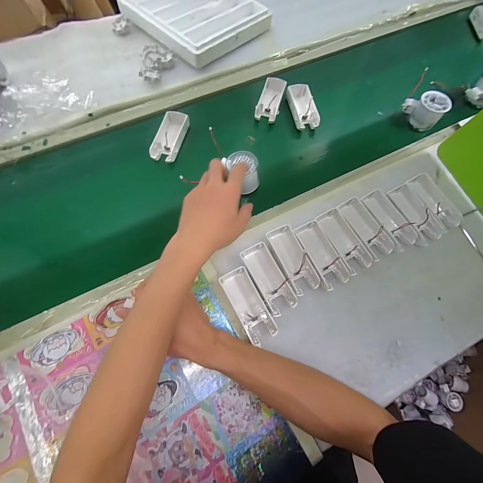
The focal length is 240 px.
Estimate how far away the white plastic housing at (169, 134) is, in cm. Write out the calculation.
Edges: (178, 111), (157, 161)
True span ≈ 10.6 cm
Span in the image = √((178 - 157)² + (161 - 111)²) = 54 px
Depth = focal length × true span / span in the image = 240 × 10.6 / 54 = 47.1 cm
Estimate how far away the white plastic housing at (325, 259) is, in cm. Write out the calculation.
Edges: (301, 226), (332, 289)
True span ≈ 11.5 cm
Span in the image = √((332 - 301)² + (289 - 226)²) = 70 px
Depth = focal length × true span / span in the image = 240 × 11.5 / 70 = 39.4 cm
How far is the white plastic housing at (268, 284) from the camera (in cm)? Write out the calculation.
Edges: (244, 250), (280, 315)
True span ≈ 11.6 cm
Span in the image = √((280 - 244)² + (315 - 250)²) = 74 px
Depth = focal length × true span / span in the image = 240 × 11.6 / 74 = 37.6 cm
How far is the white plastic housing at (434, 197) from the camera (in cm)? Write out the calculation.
Edges: (414, 177), (459, 225)
True span ≈ 11.8 cm
Span in the image = √((459 - 414)² + (225 - 177)²) = 66 px
Depth = focal length × true span / span in the image = 240 × 11.8 / 66 = 42.9 cm
